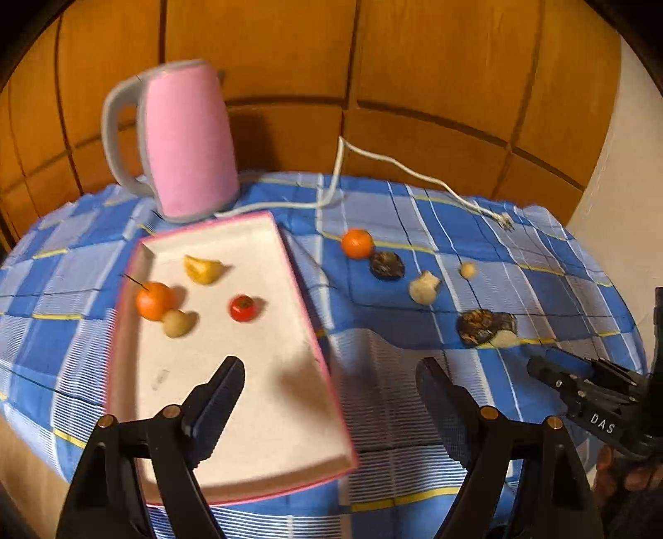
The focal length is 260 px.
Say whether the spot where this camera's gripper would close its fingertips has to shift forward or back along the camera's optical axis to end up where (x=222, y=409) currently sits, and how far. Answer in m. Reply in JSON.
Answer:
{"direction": "back", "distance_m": 0.048}

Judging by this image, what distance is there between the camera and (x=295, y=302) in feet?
0.769

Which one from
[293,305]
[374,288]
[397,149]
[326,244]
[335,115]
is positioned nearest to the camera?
[293,305]

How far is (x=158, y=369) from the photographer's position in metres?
0.187

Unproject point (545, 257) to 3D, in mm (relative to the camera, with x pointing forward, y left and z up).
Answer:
(394, -463, 68)

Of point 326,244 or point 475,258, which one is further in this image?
point 475,258

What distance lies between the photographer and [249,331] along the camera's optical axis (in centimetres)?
22.7

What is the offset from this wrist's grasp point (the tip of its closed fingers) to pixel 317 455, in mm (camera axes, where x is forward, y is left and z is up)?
(30, 8, -88)

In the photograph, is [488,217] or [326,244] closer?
[326,244]

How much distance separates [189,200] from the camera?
312 mm

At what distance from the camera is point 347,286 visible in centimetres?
28.1

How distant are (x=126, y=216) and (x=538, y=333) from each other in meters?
0.703

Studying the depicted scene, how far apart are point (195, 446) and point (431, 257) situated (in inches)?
13.73

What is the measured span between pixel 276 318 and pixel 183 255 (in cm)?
16.2

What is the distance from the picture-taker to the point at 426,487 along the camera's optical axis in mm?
143

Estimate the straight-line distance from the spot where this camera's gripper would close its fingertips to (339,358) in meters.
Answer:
0.091

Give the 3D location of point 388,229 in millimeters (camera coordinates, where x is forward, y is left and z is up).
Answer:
(369, -90, 91)

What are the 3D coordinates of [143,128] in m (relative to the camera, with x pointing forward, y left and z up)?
(0.217, 0.244, 0.212)

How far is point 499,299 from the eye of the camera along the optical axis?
0.299 m

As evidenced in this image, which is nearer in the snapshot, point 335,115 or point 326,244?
point 326,244

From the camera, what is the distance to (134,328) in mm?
207

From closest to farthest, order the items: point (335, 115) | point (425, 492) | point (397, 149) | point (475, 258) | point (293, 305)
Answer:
point (425, 492)
point (293, 305)
point (475, 258)
point (335, 115)
point (397, 149)

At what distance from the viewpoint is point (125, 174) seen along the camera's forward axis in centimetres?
24.3

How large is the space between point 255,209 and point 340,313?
22.9 cm

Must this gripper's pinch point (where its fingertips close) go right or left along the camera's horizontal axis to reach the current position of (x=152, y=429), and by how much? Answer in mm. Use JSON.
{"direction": "left", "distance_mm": 55}

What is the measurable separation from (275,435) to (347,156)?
1.616 feet
